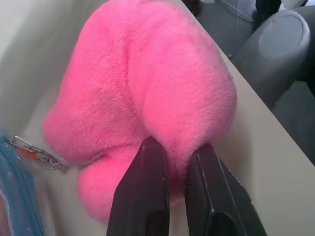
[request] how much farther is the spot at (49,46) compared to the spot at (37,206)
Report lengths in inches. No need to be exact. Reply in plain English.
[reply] 4 inches.
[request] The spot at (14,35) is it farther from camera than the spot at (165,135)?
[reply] Yes.
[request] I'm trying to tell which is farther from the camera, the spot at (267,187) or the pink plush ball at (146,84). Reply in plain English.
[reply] The spot at (267,187) is more distant.
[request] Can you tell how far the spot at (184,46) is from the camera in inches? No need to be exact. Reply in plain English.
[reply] I'd say 3 inches.
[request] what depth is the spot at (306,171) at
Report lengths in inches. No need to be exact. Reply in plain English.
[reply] It's roughly 5 inches from the lens.
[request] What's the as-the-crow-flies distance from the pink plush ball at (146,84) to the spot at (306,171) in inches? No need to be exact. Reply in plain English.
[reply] My estimate is 4 inches.
